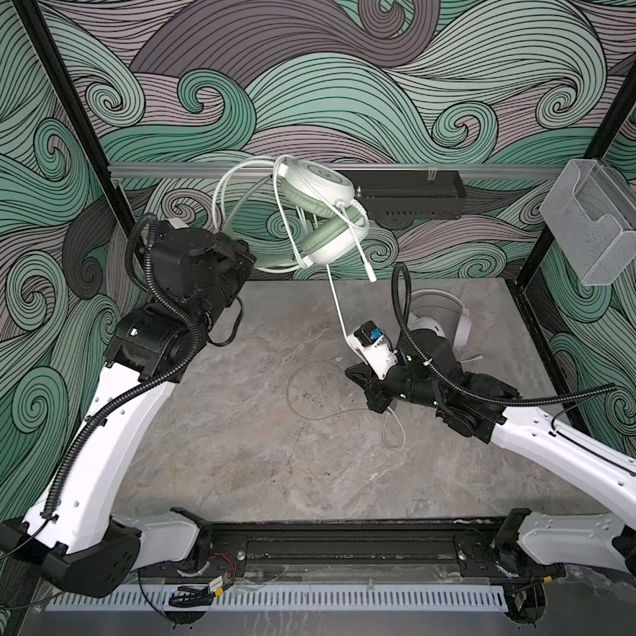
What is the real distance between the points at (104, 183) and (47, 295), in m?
0.356
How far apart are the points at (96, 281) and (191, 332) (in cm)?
69.8
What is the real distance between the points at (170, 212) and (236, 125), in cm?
33.2
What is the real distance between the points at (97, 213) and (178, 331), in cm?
74.7
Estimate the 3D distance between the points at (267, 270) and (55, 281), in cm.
52.7
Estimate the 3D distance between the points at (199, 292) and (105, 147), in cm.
74.6
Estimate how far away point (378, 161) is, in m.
0.990
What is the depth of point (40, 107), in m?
0.779
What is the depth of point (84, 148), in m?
0.916
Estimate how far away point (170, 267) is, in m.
0.410
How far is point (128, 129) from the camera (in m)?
0.916
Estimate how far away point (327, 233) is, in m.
0.519
